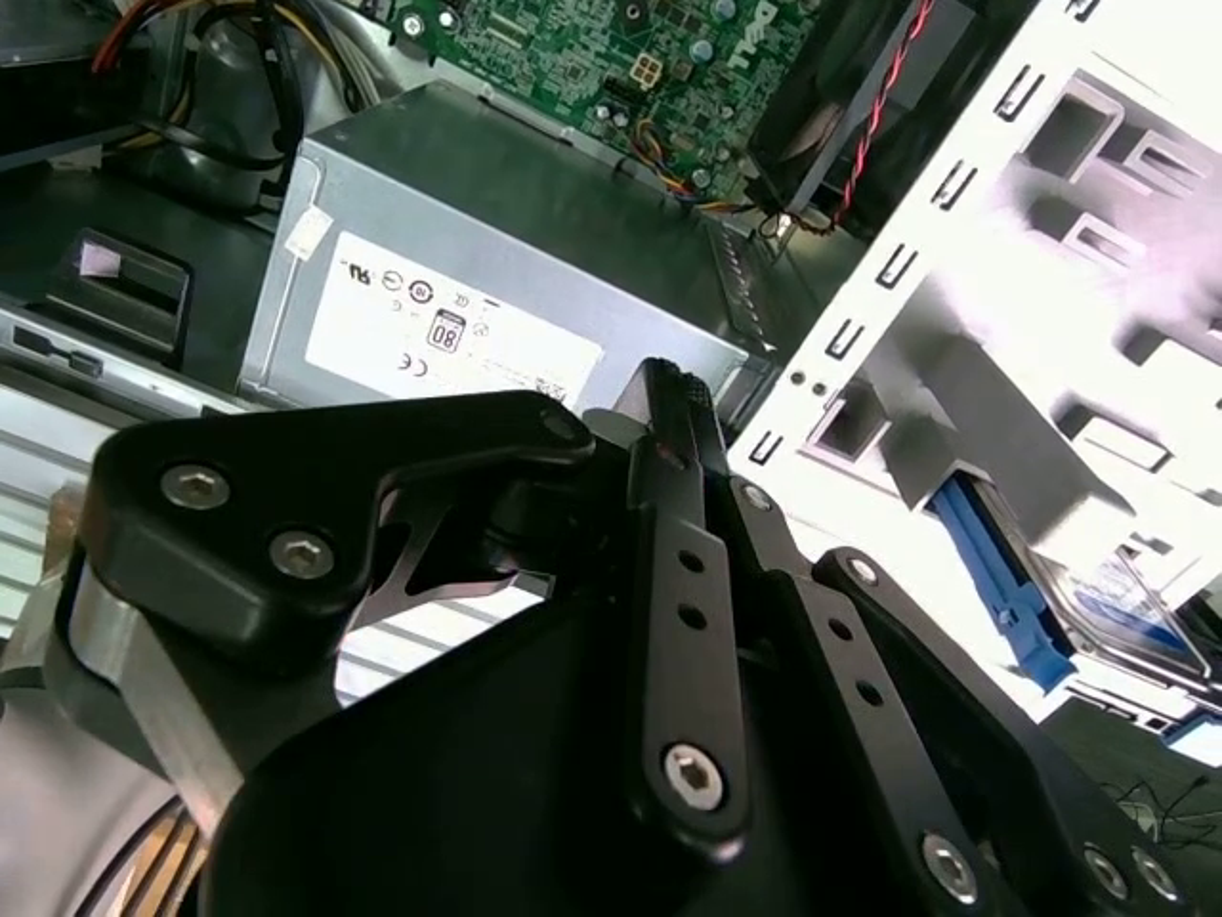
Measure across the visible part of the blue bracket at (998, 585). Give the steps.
Actual size: about 1.8 cm
Edge pixels: (981, 596), (1020, 573)
Apparent size = sqrt((1020 - 981)^2 + (596 - 573)^2) = 45 px
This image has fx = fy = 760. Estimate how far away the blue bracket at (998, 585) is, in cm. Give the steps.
Distance = focal length * actual size / apparent size = 760 * 1.8 / 45 = 30.4 cm
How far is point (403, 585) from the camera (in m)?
0.099
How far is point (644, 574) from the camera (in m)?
0.087
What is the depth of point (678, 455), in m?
0.125
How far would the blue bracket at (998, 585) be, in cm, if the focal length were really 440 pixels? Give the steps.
Distance = focal length * actual size / apparent size = 440 * 1.8 / 45 = 17.6 cm
